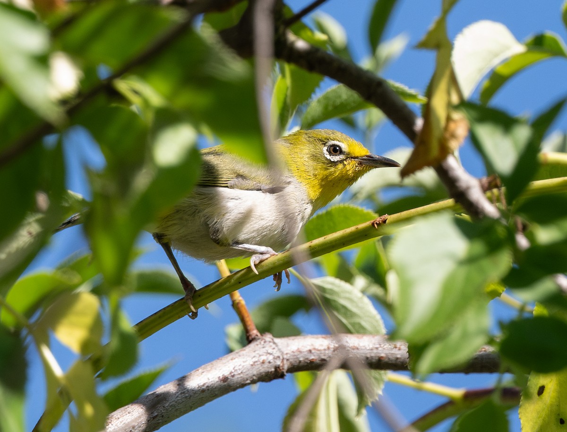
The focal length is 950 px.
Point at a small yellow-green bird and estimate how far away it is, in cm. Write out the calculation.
Pixel: (260, 200)
Edges: (59, 228), (365, 149)
Apparent size = √((365 − 59)² + (228 − 149)²) = 316 px
Actual size ≈ 11.0 cm
Distance from the camera = focal length × actual size / apparent size = 950 × 11.0 / 316 = 33.1 cm
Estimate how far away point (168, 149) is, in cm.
14.7
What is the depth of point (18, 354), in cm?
15.9
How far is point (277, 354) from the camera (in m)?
0.252
